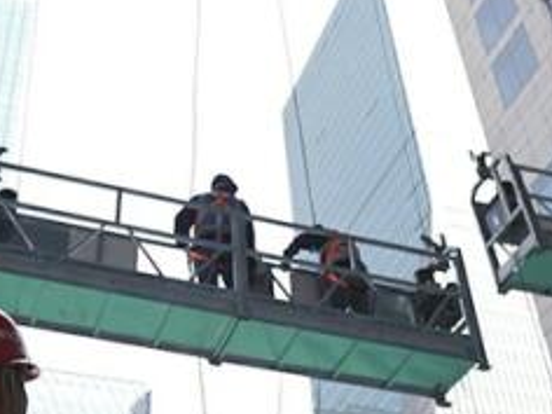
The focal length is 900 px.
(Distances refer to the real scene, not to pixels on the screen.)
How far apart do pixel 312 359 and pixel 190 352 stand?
1.54 m

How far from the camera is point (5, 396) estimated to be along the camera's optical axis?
7.01 feet

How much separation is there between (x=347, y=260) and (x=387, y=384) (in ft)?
5.46

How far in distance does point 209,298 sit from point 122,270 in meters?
1.06

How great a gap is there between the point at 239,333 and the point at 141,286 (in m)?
1.36

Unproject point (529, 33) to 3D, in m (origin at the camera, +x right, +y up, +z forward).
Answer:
(9.11, 6.15, 33.83)

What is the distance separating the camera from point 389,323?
10934 mm

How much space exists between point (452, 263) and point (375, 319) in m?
1.50

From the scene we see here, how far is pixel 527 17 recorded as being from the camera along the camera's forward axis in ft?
112

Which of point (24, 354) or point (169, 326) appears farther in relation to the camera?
point (169, 326)

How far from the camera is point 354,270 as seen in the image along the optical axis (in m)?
11.3

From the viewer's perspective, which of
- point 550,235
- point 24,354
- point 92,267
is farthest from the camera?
point 550,235

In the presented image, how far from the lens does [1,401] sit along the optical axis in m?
2.12

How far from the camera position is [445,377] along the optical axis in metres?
11.4

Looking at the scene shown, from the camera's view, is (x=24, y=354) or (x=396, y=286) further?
(x=396, y=286)

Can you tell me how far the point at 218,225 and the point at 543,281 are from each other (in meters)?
4.52

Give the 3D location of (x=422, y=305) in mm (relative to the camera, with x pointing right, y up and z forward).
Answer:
(1855, -1276, 11540)

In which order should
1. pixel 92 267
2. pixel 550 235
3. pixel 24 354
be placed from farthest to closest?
pixel 550 235 > pixel 92 267 > pixel 24 354

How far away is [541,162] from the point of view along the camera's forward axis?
3202 cm

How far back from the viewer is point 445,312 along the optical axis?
1150 cm

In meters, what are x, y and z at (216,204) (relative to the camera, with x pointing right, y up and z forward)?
(-0.78, 0.01, 11.52)

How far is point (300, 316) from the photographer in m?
10.7
